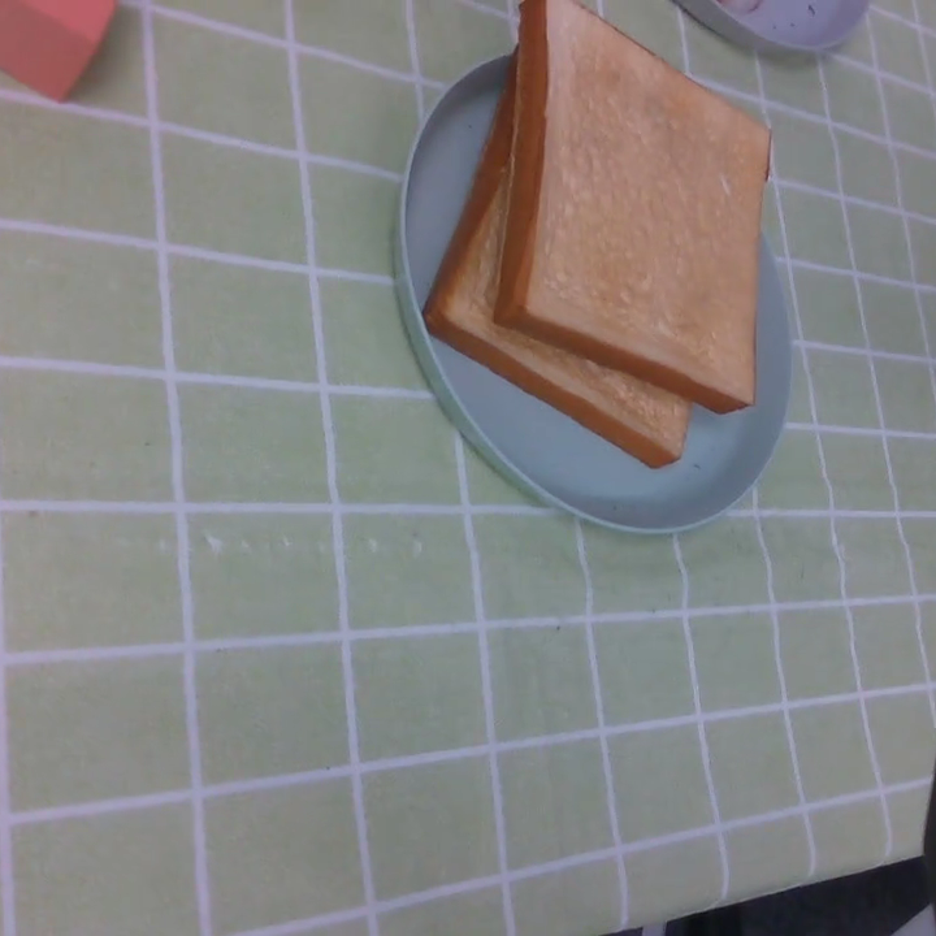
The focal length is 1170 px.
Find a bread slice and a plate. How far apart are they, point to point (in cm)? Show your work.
Bread slice: at (640, 167), depth ≈ 41.2 cm
Plate: at (559, 463), depth ≈ 42.3 cm
Offset in the image plane ≈ 10.8 cm
Depth offset = 42.3 - 41.2 = 1.1 cm
Distance = sqrt(offset in the image plane^2 + depth offset^2) = sqrt(10.8^2 + 1.1^2) = 10.9 cm
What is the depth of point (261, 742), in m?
0.333
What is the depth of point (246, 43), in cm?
38.4
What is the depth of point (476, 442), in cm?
39.0
